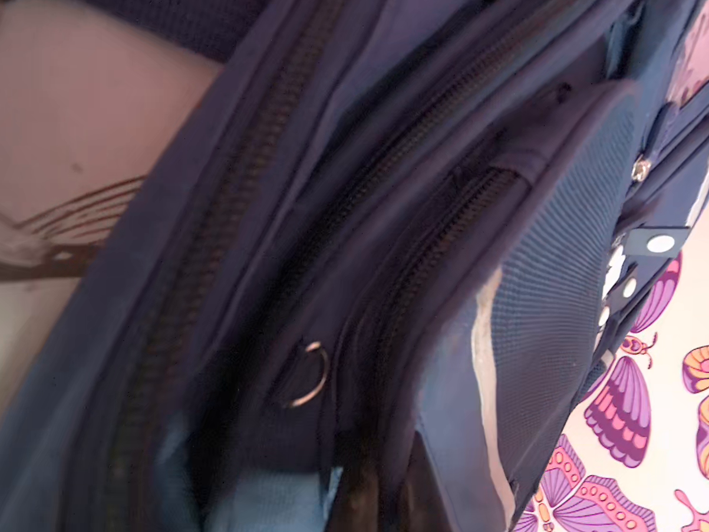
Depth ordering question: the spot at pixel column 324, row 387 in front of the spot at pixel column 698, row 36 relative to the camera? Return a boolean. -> true
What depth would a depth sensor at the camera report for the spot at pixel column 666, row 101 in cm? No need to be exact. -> 13 cm
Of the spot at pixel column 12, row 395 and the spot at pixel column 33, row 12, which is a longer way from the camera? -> the spot at pixel column 12, row 395
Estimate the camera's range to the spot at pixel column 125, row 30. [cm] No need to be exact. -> 7 cm
